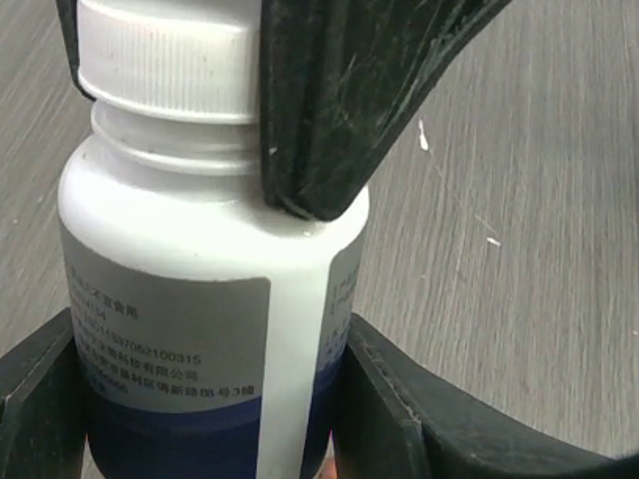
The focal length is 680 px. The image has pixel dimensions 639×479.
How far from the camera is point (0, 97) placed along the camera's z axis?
0.439 m

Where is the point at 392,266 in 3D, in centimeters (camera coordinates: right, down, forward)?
(4.2, 1.6, 41.7)

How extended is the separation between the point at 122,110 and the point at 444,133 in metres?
0.412

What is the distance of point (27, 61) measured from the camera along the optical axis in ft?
1.513

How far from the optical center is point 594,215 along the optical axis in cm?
46.2

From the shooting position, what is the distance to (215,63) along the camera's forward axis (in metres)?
0.082

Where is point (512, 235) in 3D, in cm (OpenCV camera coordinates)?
(11.8, -0.2, 44.4)

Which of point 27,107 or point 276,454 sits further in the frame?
point 27,107

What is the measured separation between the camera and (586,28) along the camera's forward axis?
56.5cm

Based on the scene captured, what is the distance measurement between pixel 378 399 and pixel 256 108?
45mm

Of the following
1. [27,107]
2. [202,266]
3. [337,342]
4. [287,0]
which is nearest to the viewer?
[287,0]

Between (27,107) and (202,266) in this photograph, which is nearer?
(202,266)

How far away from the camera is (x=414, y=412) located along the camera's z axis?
9.0 centimetres

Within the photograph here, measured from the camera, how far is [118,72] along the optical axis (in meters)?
0.085

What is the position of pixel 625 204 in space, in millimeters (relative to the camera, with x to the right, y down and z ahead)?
(196, -23, 472)

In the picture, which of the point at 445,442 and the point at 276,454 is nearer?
the point at 445,442

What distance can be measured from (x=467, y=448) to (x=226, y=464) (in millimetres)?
51

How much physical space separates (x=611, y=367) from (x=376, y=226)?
0.152 m

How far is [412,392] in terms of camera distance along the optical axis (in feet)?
0.321

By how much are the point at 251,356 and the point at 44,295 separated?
1.003ft

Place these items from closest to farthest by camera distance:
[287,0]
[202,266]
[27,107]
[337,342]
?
[287,0], [202,266], [337,342], [27,107]

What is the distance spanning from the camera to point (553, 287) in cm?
42.8

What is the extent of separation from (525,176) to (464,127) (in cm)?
5.3
